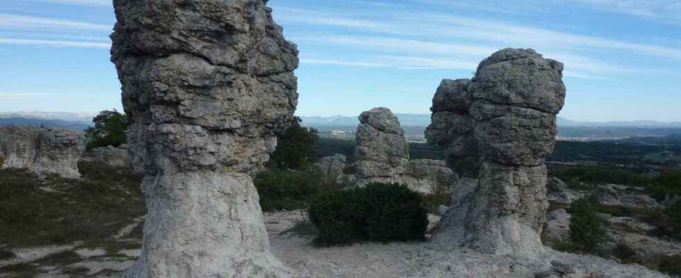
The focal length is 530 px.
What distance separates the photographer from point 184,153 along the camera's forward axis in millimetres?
9320

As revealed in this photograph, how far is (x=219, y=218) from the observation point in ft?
31.2

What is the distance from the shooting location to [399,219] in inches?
582

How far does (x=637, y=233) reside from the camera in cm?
2077

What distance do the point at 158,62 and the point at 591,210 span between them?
40.7ft

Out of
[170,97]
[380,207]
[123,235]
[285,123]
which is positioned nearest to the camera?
[170,97]

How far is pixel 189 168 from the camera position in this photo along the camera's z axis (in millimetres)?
9453

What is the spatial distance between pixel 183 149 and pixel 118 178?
2184 centimetres

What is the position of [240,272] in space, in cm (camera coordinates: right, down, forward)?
(-173, 231, 916)

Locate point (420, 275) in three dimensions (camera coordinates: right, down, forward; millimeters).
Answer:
(1713, 2913, 11320)

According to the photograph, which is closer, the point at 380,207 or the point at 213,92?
the point at 213,92

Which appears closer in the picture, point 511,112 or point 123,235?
point 511,112

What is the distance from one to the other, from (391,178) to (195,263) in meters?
13.0

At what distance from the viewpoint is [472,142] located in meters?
15.5

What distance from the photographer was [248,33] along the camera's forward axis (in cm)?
973

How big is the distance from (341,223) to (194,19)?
7356 mm

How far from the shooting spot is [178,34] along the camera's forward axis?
8.96 meters

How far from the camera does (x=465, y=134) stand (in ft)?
51.9

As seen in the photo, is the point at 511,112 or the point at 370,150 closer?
the point at 511,112

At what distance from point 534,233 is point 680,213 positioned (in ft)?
39.8

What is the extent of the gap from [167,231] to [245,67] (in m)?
3.25

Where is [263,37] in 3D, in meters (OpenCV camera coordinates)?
(-1.51, -2.00, 10.42)

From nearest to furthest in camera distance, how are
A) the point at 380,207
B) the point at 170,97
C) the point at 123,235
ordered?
the point at 170,97
the point at 380,207
the point at 123,235
